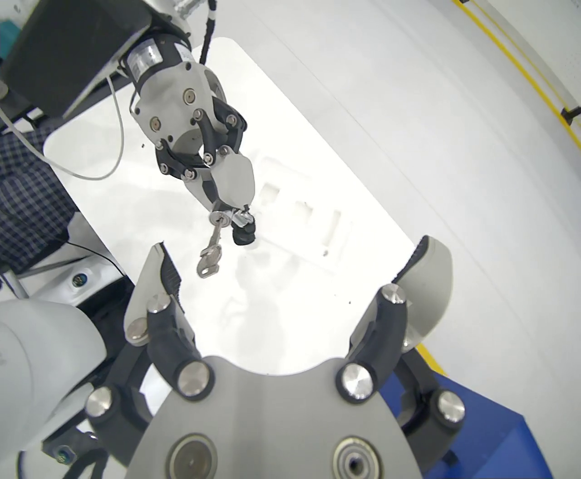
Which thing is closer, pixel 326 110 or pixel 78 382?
pixel 78 382

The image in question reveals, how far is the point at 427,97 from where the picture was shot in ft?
4.681

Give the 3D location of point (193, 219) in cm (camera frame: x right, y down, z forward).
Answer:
(-20.9, -3.1, 52.1)

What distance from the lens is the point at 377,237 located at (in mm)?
565

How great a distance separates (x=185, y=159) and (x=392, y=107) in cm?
164.0

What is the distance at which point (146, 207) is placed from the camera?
51.1 cm

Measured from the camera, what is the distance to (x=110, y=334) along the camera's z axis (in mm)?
749

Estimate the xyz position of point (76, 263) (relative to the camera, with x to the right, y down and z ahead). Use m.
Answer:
(-0.717, 0.109, 0.737)

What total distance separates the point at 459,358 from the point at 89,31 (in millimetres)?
1741

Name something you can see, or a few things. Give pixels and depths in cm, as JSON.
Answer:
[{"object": "white tray", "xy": [285, 202], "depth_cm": 52.6}]

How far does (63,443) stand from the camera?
601 mm

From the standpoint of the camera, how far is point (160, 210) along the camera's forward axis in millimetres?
514

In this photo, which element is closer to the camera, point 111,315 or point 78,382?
point 78,382

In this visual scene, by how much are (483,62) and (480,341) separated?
2130 mm

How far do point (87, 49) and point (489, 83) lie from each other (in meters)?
2.531

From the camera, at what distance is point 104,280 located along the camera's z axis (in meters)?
0.713

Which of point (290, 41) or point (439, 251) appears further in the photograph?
point (290, 41)

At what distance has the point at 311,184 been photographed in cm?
53.9
